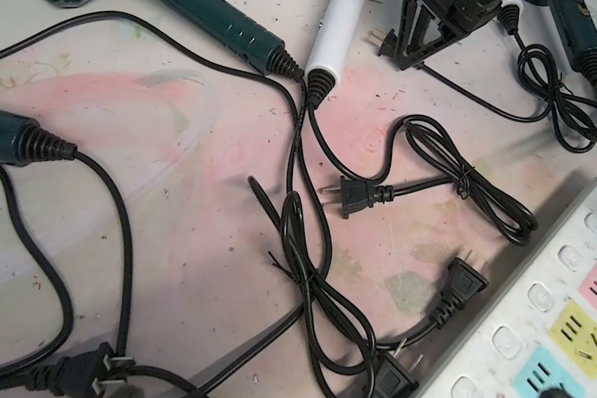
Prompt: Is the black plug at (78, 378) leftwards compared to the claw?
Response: Yes.

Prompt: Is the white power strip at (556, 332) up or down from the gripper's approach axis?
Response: For pointing at the white power strip at (556, 332), the required vertical shift in the gripper frame is down.

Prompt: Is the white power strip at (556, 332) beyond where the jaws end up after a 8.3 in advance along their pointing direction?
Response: No.

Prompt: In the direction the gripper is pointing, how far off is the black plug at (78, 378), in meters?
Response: That'd be 0.075 m.

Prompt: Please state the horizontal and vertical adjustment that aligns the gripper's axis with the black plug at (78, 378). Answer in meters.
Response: The sideways and vertical offset from the gripper's axis to the black plug at (78, 378) is 0.133 m to the left and 0.098 m down.

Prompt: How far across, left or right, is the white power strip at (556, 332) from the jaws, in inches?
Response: For the white power strip at (556, 332): 5.3 in to the right.

